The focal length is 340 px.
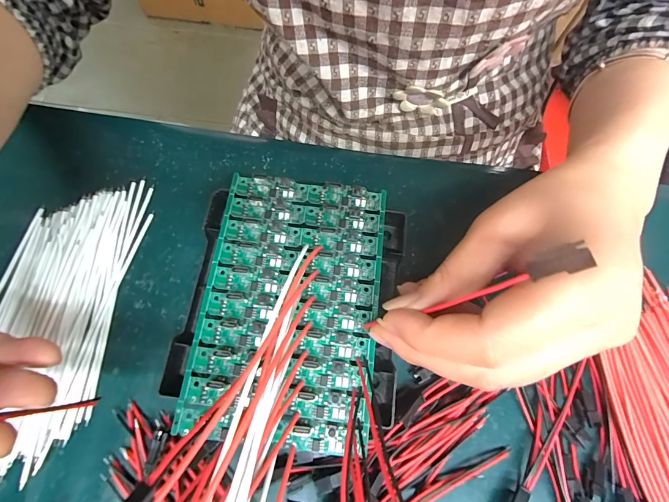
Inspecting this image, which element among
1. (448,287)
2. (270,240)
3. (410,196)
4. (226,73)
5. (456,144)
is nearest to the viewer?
(448,287)

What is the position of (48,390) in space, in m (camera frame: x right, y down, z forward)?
(-0.111, 0.054, 0.132)

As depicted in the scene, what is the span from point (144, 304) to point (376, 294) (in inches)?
5.39

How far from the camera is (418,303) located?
14.7 centimetres

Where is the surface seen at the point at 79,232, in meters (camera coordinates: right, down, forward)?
(-0.152, -0.011, 0.203)

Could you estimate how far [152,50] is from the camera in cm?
117.8

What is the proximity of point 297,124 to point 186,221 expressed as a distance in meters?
0.16

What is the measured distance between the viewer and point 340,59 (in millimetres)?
229

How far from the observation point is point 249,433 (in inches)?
5.43

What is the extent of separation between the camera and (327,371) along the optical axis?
16.9 centimetres

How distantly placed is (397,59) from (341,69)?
4.0 centimetres

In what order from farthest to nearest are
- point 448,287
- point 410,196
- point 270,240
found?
point 410,196, point 270,240, point 448,287

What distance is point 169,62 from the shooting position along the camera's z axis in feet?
4.01

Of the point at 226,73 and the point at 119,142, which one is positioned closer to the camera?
the point at 119,142

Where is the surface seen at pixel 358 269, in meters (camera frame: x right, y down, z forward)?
(0.013, 0.010, 0.187)

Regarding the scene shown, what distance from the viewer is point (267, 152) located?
0.780 ft

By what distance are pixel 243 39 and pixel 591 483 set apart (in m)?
1.51

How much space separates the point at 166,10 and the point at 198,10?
0.10m

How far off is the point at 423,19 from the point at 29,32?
0.786ft

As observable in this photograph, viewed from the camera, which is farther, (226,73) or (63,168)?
(226,73)

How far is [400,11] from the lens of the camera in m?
0.19

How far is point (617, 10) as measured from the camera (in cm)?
22.9

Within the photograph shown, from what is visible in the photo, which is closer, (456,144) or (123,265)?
(123,265)
